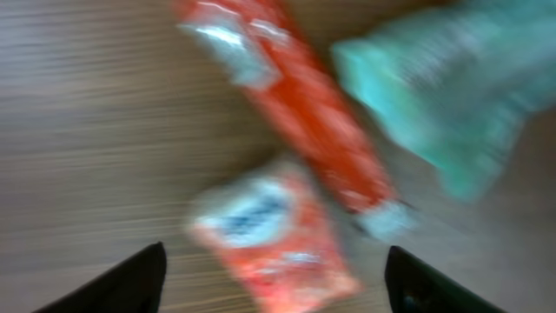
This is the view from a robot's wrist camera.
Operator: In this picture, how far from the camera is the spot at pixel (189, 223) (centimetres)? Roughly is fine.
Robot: Roughly 15 cm
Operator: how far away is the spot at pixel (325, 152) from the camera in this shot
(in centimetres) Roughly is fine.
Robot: Roughly 14 cm
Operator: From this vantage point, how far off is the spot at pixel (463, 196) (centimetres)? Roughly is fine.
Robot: Roughly 16 cm
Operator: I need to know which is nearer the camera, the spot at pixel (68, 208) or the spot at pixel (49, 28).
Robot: The spot at pixel (49, 28)
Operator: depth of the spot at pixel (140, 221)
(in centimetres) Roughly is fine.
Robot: Roughly 14 cm
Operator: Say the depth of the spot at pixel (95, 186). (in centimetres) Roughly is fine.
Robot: Roughly 13 cm
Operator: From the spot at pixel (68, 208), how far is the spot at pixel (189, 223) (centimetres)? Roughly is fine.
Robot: Roughly 6 cm
